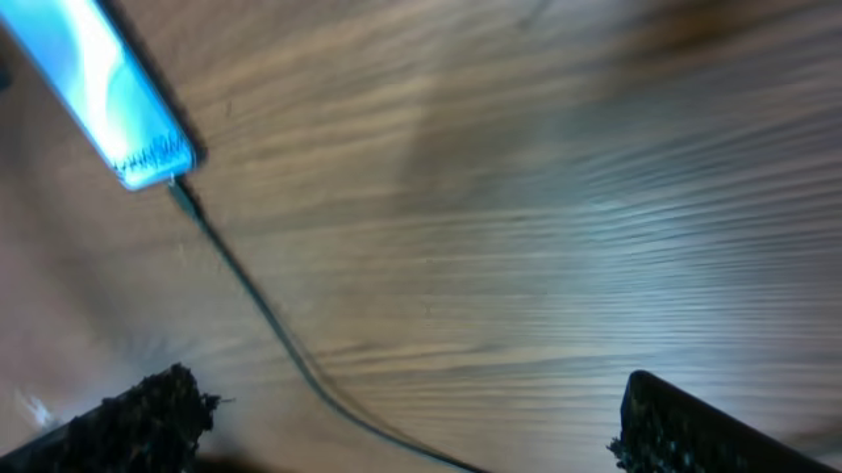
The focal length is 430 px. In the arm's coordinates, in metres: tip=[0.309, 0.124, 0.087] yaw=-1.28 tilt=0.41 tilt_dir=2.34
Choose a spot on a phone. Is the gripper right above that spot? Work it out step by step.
Phone: at (66, 32)
Where the gripper would land: (504, 193)
Error right in the picture ≈ -0.211 m
Error up in the picture ≈ 0.048 m
Picture right, in the arm's axes = (cos(yaw), sin(yaw)) = (cos(-1.28), sin(-1.28)) = (0.287, -0.958)
Picture up, in the arm's axes = (-sin(yaw), cos(yaw)) = (0.958, 0.287)
Move = error right * picture right + error up * picture up = -0.211 * (0.287, -0.958) + 0.048 * (0.958, 0.287) = (-0.015, 0.216) m
Target = tip + move = (0.309, 0.124) + (-0.015, 0.216) = (0.294, 0.340) m
Length of the move = sqrt((-0.015)^2 + 0.216^2) = 0.217 m
Lined up (within 0.02 m)? 0.217 >= 0.02, so no
